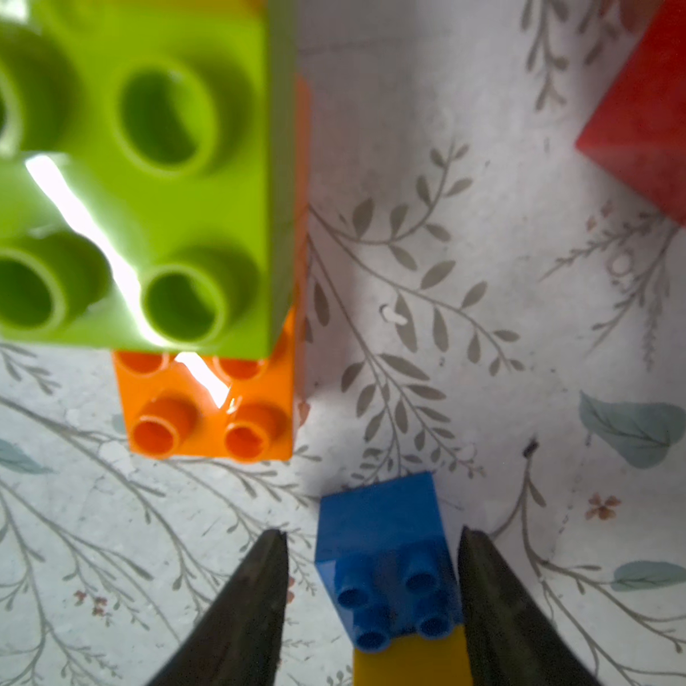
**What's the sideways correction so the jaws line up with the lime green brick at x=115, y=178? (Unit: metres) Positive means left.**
+0.025

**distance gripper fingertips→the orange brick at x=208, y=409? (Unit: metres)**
0.055

